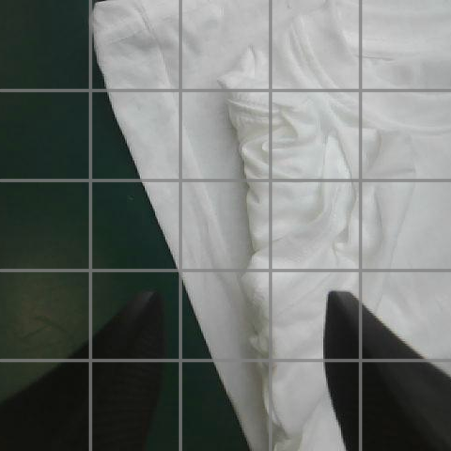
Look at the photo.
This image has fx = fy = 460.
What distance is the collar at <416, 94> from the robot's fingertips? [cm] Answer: 19.7
